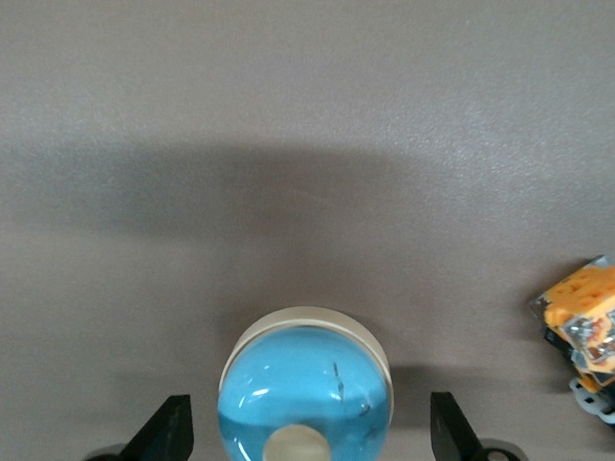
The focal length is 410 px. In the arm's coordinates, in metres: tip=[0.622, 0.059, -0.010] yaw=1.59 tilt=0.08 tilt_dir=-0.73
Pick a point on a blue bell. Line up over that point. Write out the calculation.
Blue bell: pixel (306, 403)
Where the gripper would land: (310, 400)
Error right in the picture ≈ 0.003 m
Error up in the picture ≈ 0.023 m
Picture right, in the arm's axes = (cos(yaw), sin(yaw)) = (cos(1.59), sin(1.59)) = (-0.019, 1.000)
Picture up, in the arm's axes = (-sin(yaw), cos(yaw)) = (-1.000, -0.019)
Move = error right * picture right + error up * picture up = 0.003 * (-0.019, 1.000) + 0.023 * (-1.000, -0.019) = (-0.023, 0.003) m
New position = tip + move = (0.622, 0.059) + (-0.023, 0.003) = (0.599, 0.062) m
Distance to move = sqrt((-0.023)^2 + 0.003^2) = 0.023 m
Already lined up (within 0.02 m)? 0.023 >= 0.02, so no
